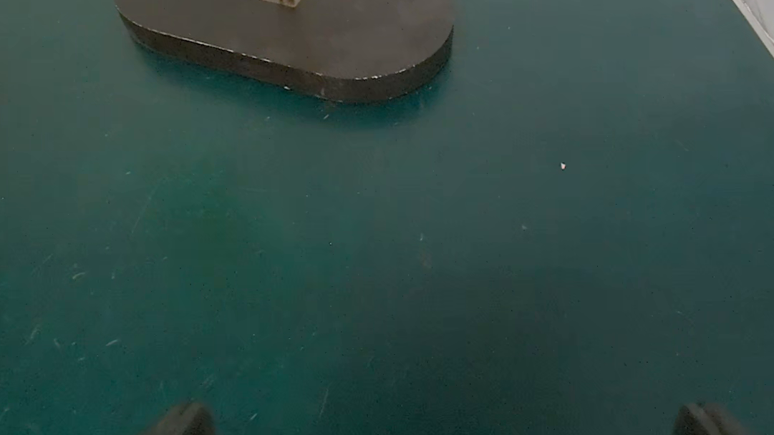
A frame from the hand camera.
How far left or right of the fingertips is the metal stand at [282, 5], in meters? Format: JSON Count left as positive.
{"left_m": 0.100}

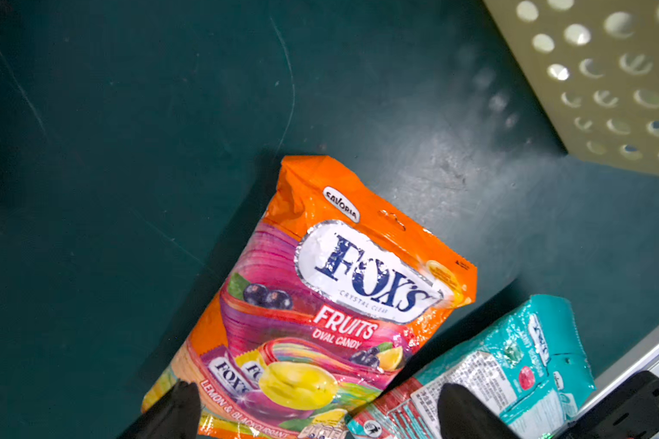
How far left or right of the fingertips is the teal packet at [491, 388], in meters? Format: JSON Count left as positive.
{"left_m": -0.114}

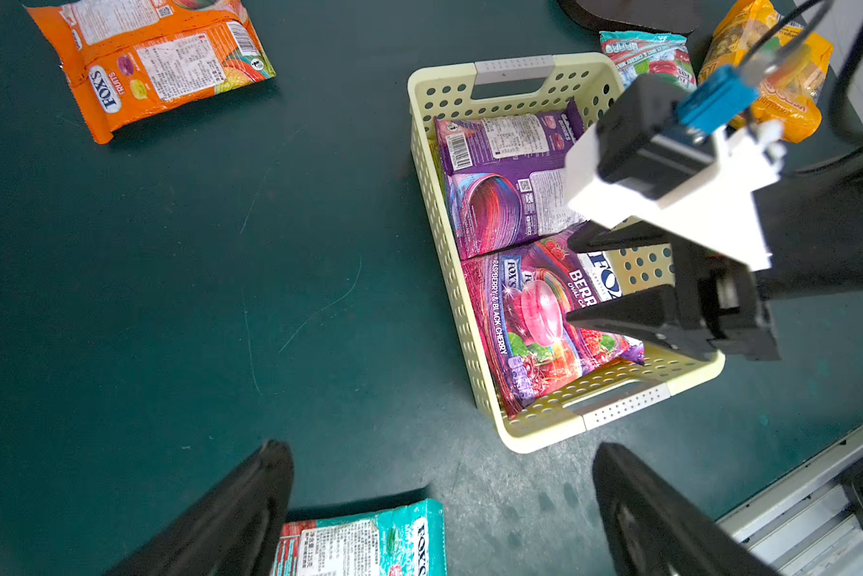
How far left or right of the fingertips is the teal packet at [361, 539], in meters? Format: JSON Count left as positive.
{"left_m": 0.063}

